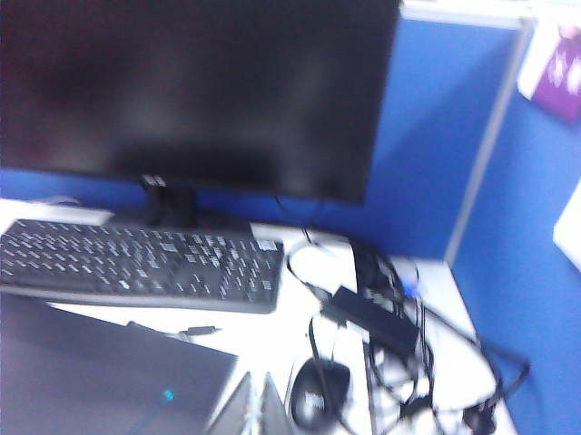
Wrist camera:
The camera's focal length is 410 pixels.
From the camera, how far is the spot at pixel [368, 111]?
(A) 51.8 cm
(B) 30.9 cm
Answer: A
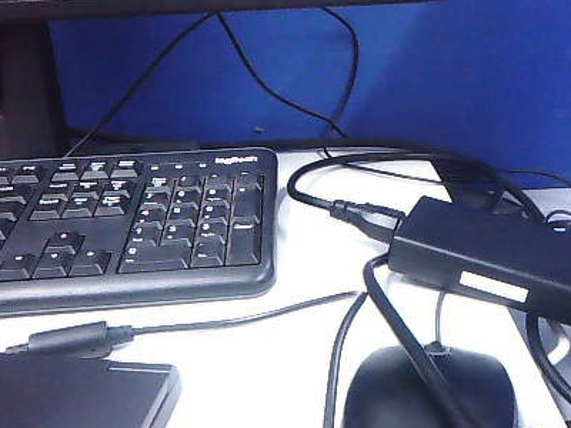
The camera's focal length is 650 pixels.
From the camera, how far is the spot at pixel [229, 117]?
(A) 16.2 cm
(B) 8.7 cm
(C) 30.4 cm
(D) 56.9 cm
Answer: D
